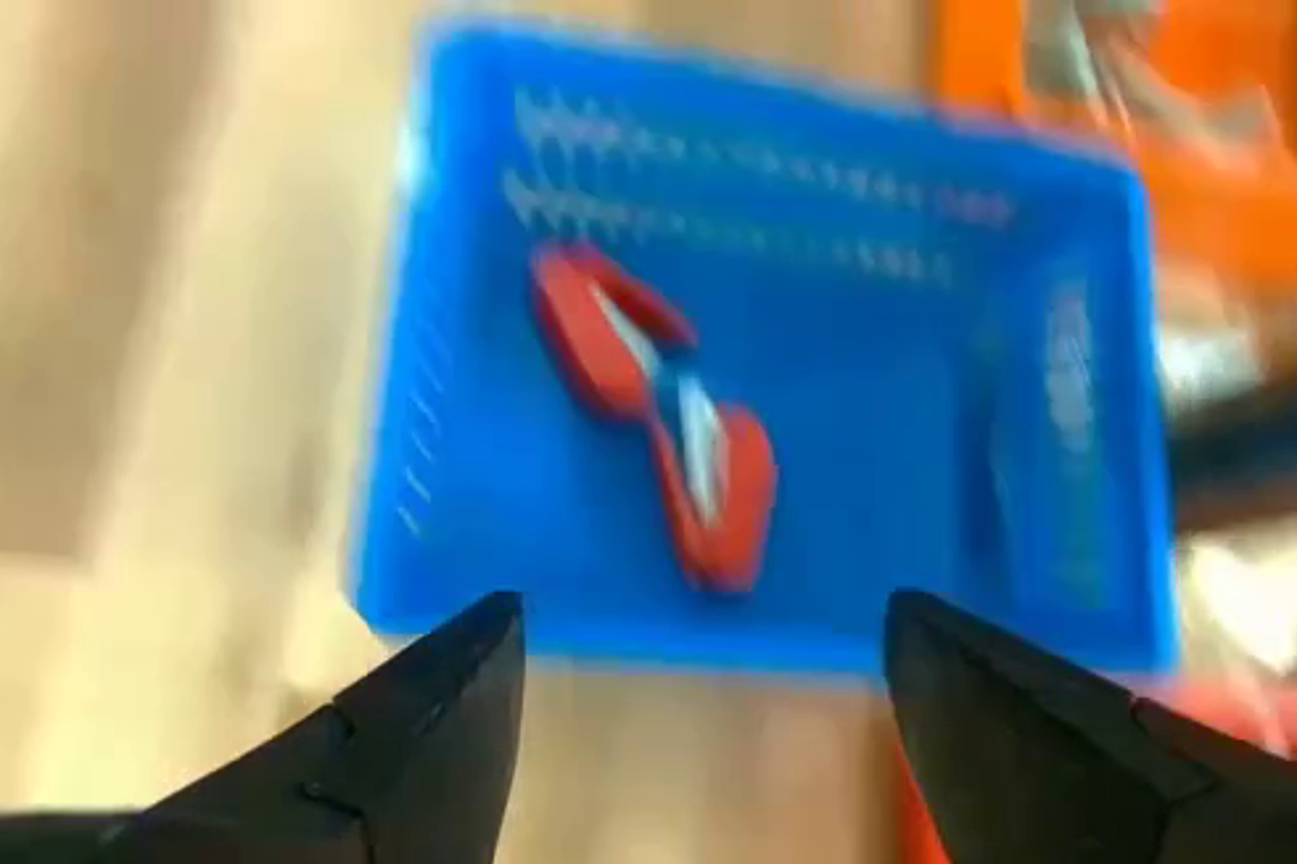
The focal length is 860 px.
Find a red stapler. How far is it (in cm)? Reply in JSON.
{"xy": [661, 421], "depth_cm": 19.9}
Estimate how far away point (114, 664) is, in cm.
17.6
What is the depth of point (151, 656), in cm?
17.8
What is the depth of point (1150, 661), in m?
0.162
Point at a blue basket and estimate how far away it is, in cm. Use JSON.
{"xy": [1044, 344], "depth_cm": 19.7}
